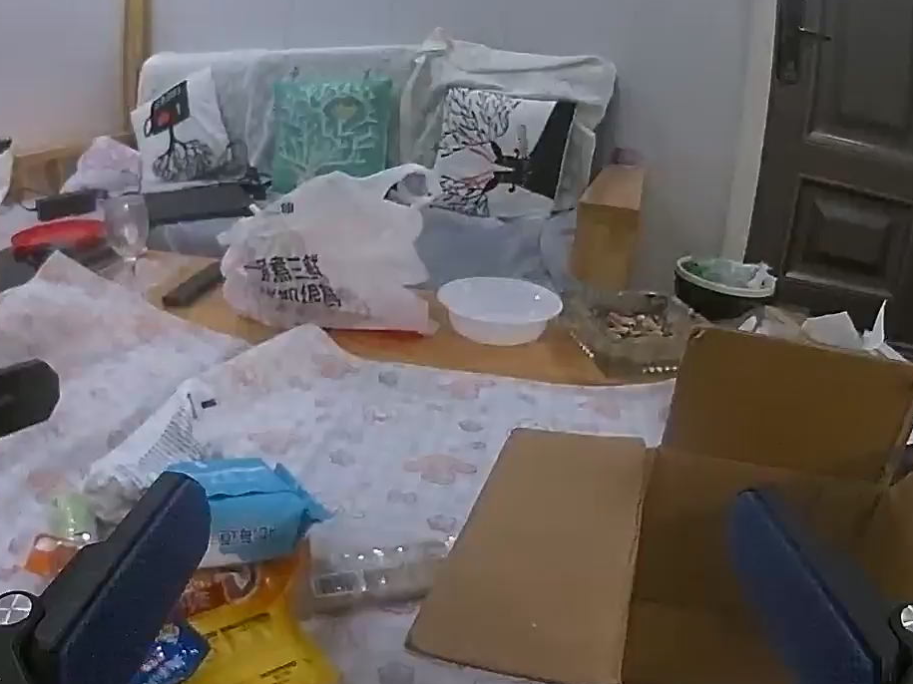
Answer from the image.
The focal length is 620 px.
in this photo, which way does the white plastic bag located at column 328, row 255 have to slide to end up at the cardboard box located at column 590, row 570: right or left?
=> right
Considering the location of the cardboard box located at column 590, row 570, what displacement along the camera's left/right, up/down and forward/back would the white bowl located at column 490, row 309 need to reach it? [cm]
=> 1.7cm right, 9.7cm down and 46.6cm back
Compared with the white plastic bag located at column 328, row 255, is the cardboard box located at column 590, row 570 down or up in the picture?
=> down
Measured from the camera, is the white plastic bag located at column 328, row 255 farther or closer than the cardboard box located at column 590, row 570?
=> farther
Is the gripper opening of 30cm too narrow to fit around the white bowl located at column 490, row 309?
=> no
